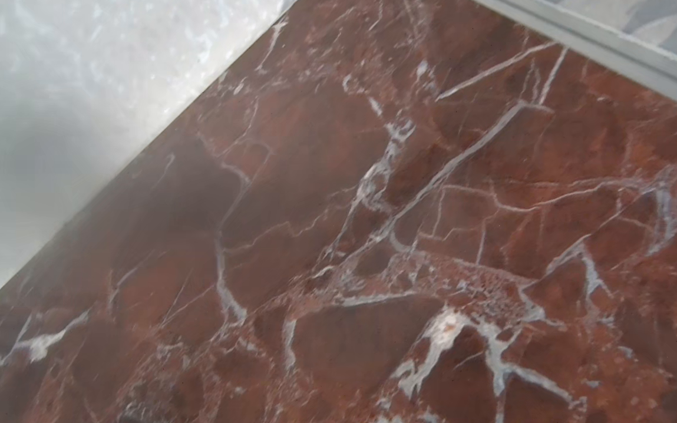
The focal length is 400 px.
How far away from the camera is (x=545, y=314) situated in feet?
0.608

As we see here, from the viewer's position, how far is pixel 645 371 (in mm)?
154

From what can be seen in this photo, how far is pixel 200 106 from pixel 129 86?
0.072 meters

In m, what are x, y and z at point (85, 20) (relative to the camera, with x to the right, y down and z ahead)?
(-0.208, -0.146, 0.394)

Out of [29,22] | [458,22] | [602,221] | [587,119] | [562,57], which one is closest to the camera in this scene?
[602,221]

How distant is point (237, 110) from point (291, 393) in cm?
24.5

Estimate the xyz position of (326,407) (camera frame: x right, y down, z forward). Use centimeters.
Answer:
(-0.6, 10.5, 21.9)

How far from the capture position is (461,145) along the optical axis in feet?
0.843

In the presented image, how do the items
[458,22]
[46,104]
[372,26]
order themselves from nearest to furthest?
1. [458,22]
2. [372,26]
3. [46,104]

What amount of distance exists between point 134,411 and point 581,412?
0.283m

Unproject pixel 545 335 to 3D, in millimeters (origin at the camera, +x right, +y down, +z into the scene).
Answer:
(104, 58, 181)

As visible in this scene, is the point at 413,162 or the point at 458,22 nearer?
the point at 413,162

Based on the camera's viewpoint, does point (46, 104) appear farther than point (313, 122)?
Yes

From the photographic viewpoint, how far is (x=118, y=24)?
1.333 feet

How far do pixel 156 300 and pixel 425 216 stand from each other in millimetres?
216

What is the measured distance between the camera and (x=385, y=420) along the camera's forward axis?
0.654 ft

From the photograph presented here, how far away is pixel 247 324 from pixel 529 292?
0.593 ft

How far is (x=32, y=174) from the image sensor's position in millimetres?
430

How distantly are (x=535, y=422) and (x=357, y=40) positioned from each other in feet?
0.986

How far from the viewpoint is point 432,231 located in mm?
239

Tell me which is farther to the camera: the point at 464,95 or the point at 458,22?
the point at 458,22

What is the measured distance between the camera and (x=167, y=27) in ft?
1.391

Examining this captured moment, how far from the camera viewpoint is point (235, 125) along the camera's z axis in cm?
37.7
